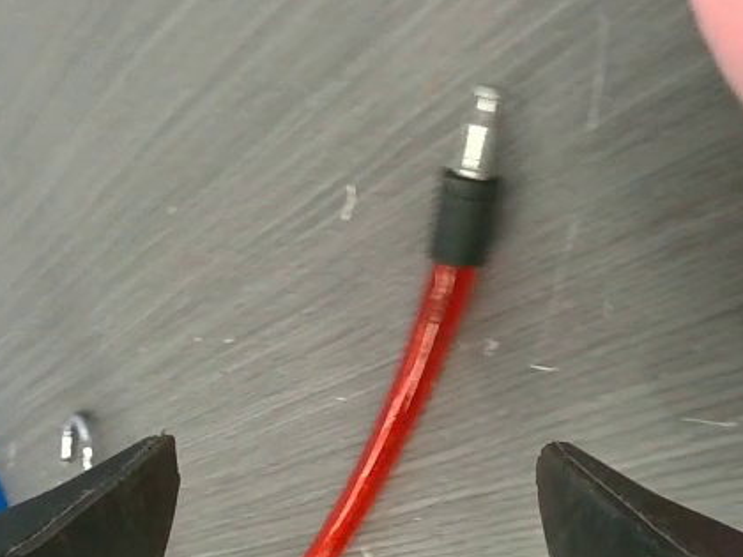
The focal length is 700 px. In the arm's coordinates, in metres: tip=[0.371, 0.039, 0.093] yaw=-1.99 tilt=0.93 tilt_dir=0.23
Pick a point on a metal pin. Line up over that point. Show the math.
Metal pin: at (78, 434)
Where the gripper would land: (528, 393)
Error right in the image: about -0.278 m
Error up in the image: about -0.061 m
Image right, in the arm's axes = (cos(yaw), sin(yaw)) = (cos(-1.99), sin(-1.99)) = (-0.407, -0.913)
Image up, in the arm's axes = (-sin(yaw), cos(yaw)) = (0.913, -0.407)
Move = error right * image right + error up * image up = -0.278 * (-0.407, -0.913) + (-0.061) * (0.913, -0.407) = (0.057, 0.279) m
New position = tip + move = (0.371, 0.039) + (0.057, 0.279) = (0.428, 0.318) m
Distance to move = sqrt(0.057^2 + 0.279^2) = 0.285 m
Already lined up (within 0.02 m)? 0.285 >= 0.02, so no
